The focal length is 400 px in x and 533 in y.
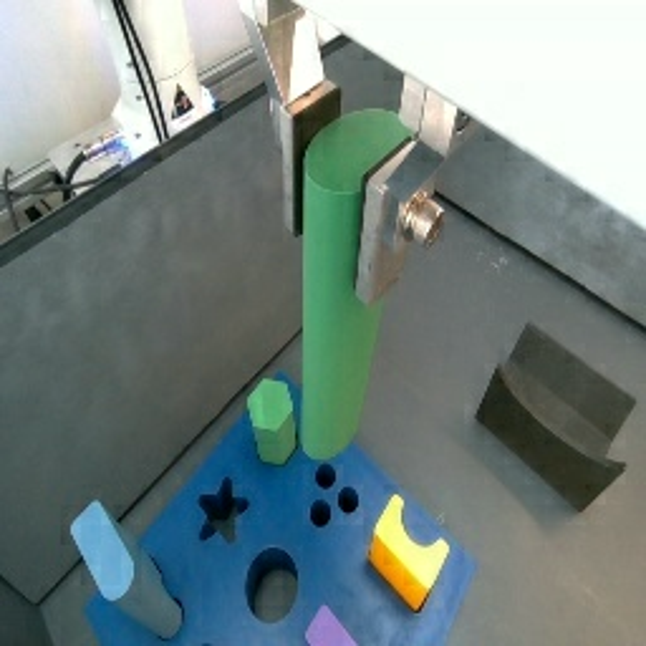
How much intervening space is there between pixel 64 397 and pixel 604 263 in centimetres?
64.4

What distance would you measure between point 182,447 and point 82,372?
11.7 cm

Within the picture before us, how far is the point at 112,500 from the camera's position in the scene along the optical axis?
0.39 metres

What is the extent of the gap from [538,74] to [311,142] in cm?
8.6

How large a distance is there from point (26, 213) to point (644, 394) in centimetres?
97.9

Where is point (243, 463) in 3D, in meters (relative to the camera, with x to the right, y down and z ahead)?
(-0.068, 0.098, 0.375)

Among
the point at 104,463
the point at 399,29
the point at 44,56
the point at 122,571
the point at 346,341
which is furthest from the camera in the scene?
the point at 44,56

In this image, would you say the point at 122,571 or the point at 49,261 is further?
the point at 49,261

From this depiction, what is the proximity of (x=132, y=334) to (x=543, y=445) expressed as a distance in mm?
423

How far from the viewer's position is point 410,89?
10.7 cm

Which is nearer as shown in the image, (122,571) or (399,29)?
(399,29)

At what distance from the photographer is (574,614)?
1.145 feet

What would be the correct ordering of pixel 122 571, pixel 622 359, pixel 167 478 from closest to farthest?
pixel 122 571 → pixel 167 478 → pixel 622 359

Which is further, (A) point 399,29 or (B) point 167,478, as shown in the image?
(B) point 167,478

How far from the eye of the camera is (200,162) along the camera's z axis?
0.44 m

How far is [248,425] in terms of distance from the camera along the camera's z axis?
394 millimetres

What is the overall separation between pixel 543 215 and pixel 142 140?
583mm

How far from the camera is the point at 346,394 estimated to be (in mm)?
195

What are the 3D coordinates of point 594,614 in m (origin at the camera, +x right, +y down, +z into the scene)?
(0.248, 0.193, 0.349)

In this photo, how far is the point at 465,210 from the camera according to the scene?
0.61 meters

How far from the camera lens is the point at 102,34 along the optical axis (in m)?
0.75

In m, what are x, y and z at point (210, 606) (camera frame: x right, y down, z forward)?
(-0.084, 0.170, 0.316)

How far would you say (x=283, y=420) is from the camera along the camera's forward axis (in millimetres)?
339
